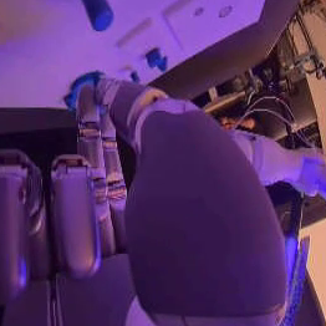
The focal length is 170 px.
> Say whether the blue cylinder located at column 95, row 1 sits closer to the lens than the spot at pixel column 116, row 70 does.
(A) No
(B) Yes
B
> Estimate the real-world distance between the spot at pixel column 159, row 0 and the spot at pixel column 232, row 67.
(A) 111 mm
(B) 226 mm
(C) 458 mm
C
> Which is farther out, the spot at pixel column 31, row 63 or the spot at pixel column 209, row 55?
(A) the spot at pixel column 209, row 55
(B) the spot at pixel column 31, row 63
A
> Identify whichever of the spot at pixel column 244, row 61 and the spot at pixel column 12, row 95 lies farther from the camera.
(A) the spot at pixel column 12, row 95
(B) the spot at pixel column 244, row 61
B
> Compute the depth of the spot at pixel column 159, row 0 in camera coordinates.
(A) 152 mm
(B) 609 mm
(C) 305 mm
A
